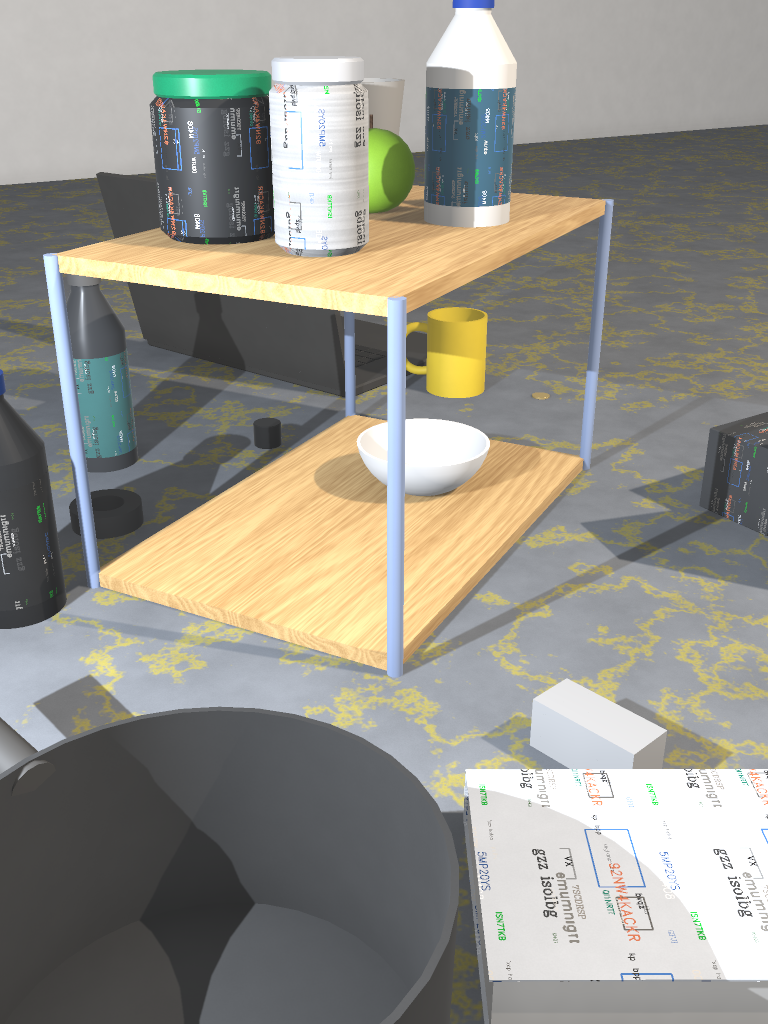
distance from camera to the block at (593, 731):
593 millimetres
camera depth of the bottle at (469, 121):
768 millimetres
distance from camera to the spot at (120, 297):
1647 millimetres
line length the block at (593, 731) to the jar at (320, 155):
389 millimetres
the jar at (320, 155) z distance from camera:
668 millimetres
